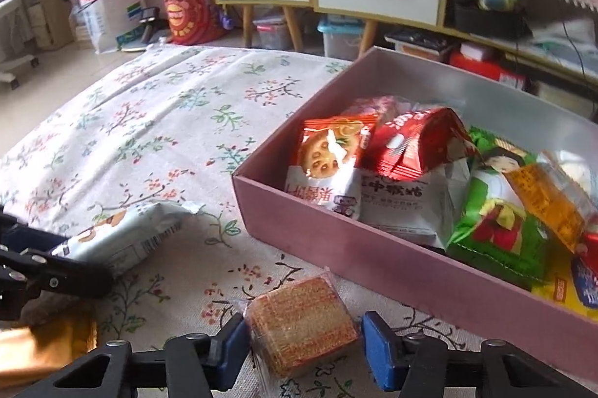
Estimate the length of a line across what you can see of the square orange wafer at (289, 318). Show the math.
True size ≈ 3.2 cm
Edge pixels: (275, 289), (313, 364)
Size in the image = √((313 - 275)² + (364 - 289)²) = 84 px
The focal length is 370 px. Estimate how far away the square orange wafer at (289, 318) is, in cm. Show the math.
Distance = focal length · true size / size in the image = 370 · 3.2 / 84 = 14.1 cm
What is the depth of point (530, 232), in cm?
14.9
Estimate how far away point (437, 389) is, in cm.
6.7
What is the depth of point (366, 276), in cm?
17.7
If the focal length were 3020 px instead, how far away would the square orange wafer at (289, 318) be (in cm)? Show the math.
Distance = focal length · true size / size in the image = 3020 · 3.2 / 84 = 115.0 cm
